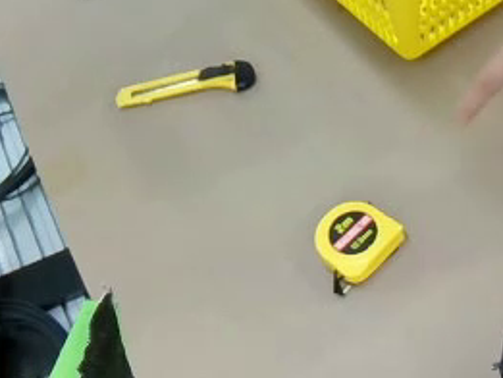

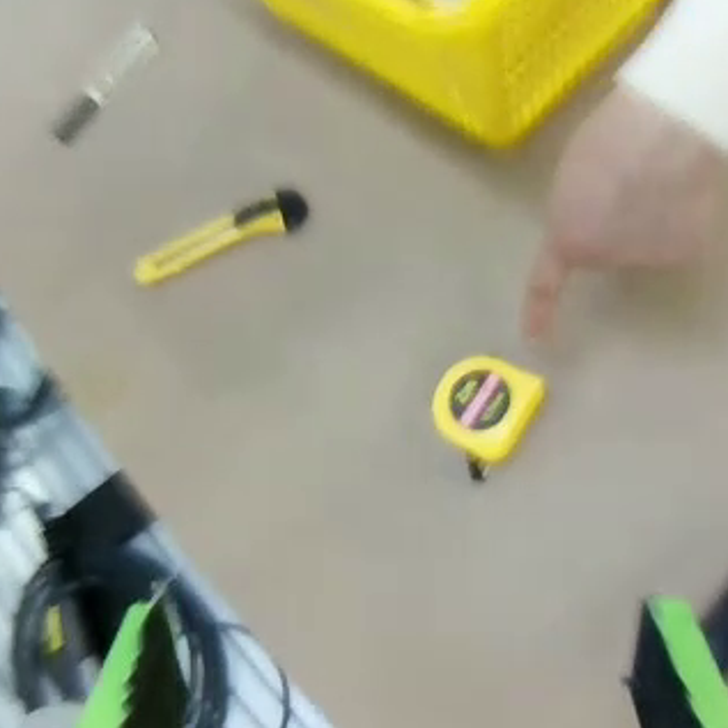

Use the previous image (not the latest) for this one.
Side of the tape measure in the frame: right.
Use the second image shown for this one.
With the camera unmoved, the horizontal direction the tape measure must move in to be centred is left.
